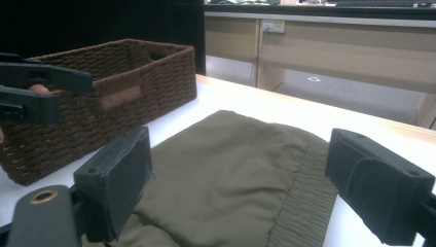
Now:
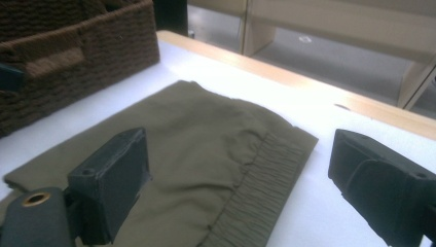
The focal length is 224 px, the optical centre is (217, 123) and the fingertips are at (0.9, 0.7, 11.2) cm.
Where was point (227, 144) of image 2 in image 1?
[273, 157]
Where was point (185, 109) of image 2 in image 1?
[230, 131]
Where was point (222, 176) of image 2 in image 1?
[275, 181]
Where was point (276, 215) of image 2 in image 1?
[329, 211]
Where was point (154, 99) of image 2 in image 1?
[201, 125]
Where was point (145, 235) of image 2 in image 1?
[218, 228]
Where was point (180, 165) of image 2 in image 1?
[235, 174]
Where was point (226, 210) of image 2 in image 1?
[285, 208]
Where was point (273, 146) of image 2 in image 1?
[315, 156]
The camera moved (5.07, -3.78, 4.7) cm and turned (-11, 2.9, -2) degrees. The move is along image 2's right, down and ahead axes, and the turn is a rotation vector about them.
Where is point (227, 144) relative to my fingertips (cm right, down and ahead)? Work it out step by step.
Match in image 1: (273, 157)
Lens distortion: small
With the camera's turn undone = (273, 157) rotated by (11, -2.9, 2) degrees = (260, 115)
Shift in x = 260 − 227 = 33 px
Pixels from centre = 260 − 217 = 43 px
Depth = (focal length × move right − pixels from centre × move ahead) / shift = (224 × 5.07 − 43 × 4.7) / 33 = (1135.68 − 202.1) / 33 = 933.58 / 33 = 28.3 cm
Right of the camera = (x − centre x) × depth / focal length = (227 − 217) × 28.3 / 224 = 1.3 cm
Down from the camera = (y − centre y) × depth / focal length = (144 − 123) × 28.3 / 224 = 2.7 cm
Offset = (right, down, depth) − fingertips = (1.3, 2.7, 28.3) − (0.9, 0.7, 11.2) = (0.4, 2.0, 17.1) cm
Between the fingers? no
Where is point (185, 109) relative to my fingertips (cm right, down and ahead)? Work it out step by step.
Match in image 1: (230, 131)
Lens distortion: small
With the camera's turn undone = (230, 131) rotated by (11, -2.9, 2) degrees = (219, 88)
Shift in x = 219 − 185 = 34 px
Pixels from centre = 219 − 217 = 2 px
Depth = (focal length × move right − pixels from centre × move ahead) / shift = (224 × 5.07 − 2 × 4.7) / 34 = (1135.68 − 9.4) / 34 = 1126.28 / 34 = 33.1 cm
Right of the camera = (x − centre x) × depth / focal length = (185 − 217) × 33.1 / 224 = -4.7 cm
Down from the camera = (y − centre y) × depth / focal length = (109 − 123) × 33.1 / 224 = -2.1 cm
Offset = (right, down, depth) − fingertips = (-4.7, -2.1, 33.1) − (0.9, 0.7, 11.2) = (-5.6, -2.8, 21.9) cm
Between the fingers? no
